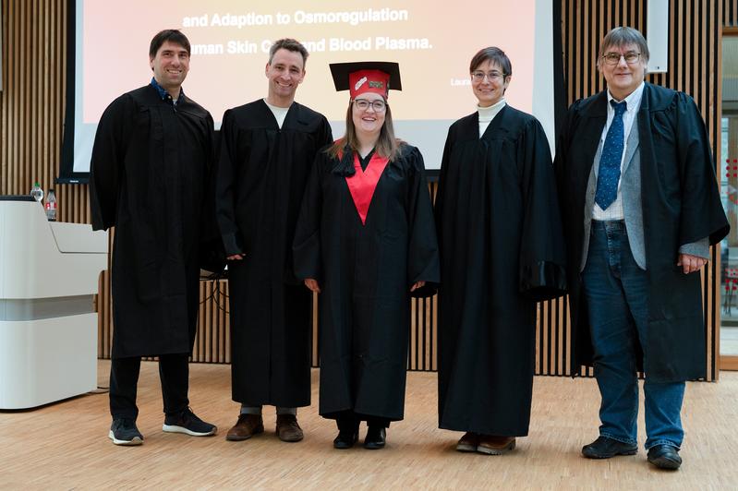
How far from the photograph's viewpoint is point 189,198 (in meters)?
3.45

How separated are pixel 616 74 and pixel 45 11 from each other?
4.82 meters

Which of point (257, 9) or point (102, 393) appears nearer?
point (102, 393)

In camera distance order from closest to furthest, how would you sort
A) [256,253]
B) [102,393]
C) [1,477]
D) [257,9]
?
[1,477] < [256,253] < [102,393] < [257,9]

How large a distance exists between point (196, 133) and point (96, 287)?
1.61 meters

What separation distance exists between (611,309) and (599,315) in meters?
0.05

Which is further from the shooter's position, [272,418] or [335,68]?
[272,418]

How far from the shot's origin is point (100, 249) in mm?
4730

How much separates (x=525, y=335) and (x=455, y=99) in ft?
8.97

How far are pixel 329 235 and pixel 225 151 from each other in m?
0.61

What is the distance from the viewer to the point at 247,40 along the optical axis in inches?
228

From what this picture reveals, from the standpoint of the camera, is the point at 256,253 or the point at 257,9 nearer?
the point at 256,253

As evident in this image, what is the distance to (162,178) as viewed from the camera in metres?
3.37

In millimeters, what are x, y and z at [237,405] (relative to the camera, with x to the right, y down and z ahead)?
(-701, 857, 4328)

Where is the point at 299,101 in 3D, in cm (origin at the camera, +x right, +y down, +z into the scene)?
(-49, -102, 569)

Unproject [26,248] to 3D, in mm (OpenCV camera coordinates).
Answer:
(-1733, 16, 4094)

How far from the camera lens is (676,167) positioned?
119 inches

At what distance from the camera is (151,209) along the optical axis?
3361mm

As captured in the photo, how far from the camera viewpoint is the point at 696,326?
3.00 meters

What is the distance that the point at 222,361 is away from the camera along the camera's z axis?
608 cm

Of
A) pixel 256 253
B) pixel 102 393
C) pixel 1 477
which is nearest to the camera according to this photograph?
pixel 1 477

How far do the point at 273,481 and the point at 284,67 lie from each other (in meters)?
1.69

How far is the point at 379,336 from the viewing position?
3.17 metres
